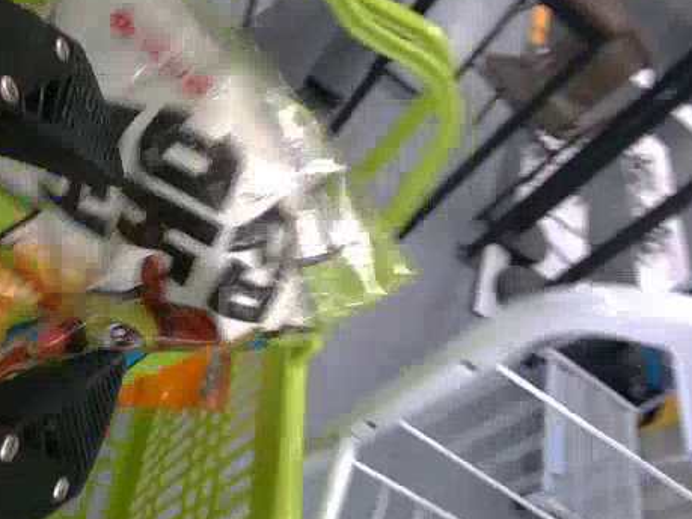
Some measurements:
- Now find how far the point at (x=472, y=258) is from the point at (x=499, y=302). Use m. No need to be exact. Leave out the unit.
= 0.2
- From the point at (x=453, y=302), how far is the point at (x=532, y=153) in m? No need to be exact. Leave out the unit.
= 1.2
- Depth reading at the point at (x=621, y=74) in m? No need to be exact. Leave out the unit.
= 2.2
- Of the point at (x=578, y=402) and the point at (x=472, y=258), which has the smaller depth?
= point at (x=578, y=402)
